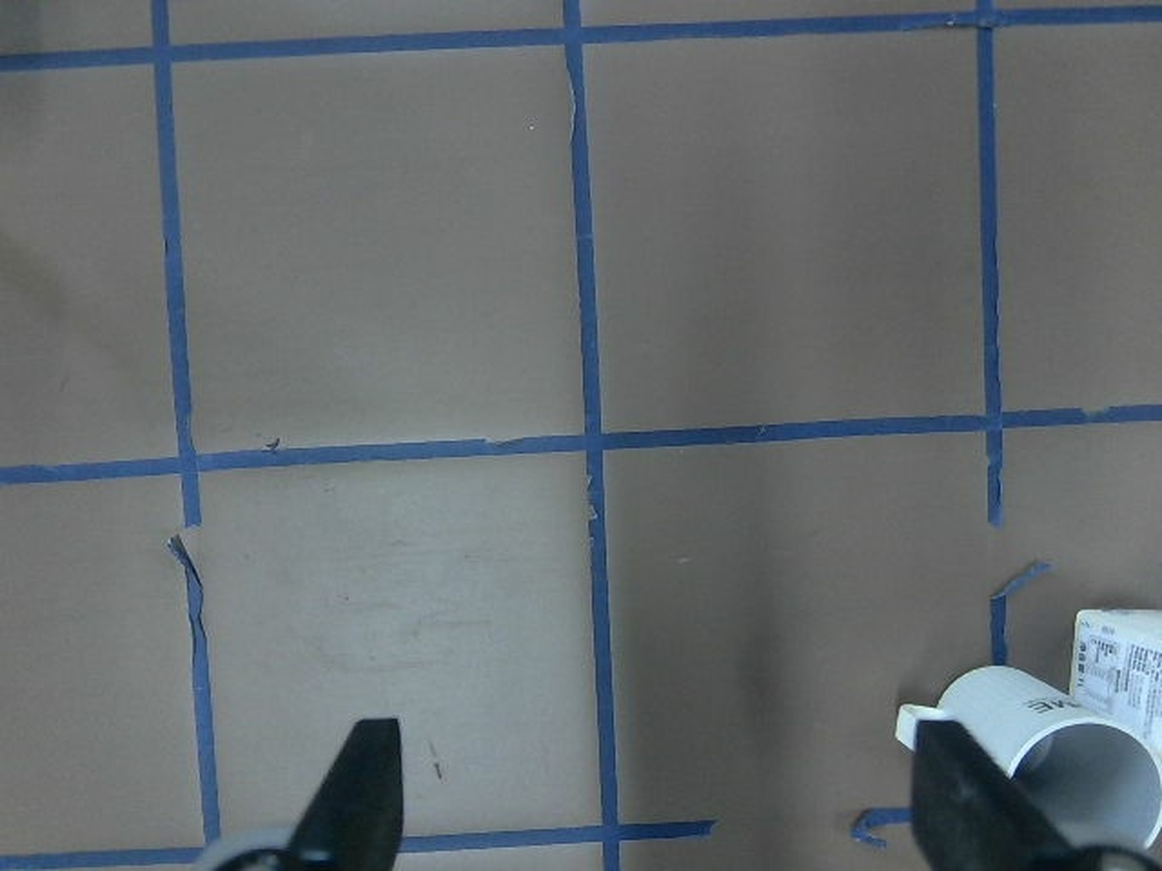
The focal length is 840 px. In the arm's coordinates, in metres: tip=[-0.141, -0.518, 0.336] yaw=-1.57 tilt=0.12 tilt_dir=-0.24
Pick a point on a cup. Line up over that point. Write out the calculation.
Cup: at (1063, 755)
Spot straight below the gripper: (596, 535)
Error right in the image ≈ 0.270 m
Error up in the image ≈ -0.135 m
Image right, in the arm's axes = (cos(yaw), sin(yaw)) = (cos(-1.57), sin(-1.57)) = (0.001, -1.000)
Image up, in the arm's axes = (-sin(yaw), cos(yaw)) = (1.000, 0.001)
Move = error right × image right + error up × image up = 0.270 × (0.001, -1.000) + (-0.135) × (1.000, 0.001) = (-0.135, -0.270) m
Goal = tip + move = (-0.141, -0.518) + (-0.135, -0.270) = (-0.276, -0.788) m
Length of the move = √((-0.135)² + (-0.270)²) = 0.302 m
Lined up before moving (within 0.02 m)? 0.302 ≥ 0.02, so no
